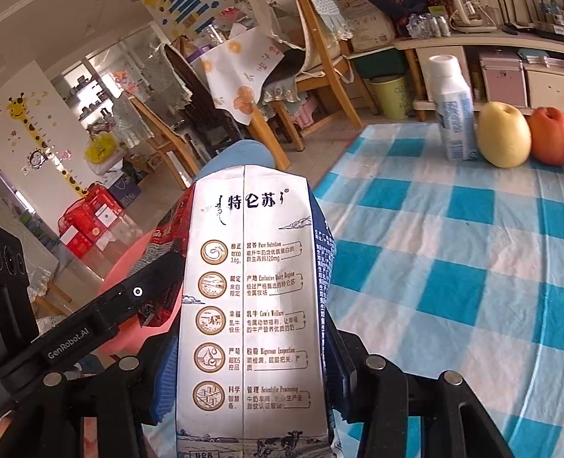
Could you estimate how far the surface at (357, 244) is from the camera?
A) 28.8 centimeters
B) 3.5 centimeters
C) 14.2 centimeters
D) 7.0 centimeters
A
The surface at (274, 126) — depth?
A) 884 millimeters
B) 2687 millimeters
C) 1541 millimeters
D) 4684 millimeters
C
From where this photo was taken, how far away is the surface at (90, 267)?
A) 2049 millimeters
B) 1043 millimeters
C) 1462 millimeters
A
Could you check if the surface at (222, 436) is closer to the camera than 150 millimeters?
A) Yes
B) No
A
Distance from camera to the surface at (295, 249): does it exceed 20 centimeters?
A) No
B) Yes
A
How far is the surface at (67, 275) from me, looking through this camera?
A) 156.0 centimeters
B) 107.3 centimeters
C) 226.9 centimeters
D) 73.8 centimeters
C
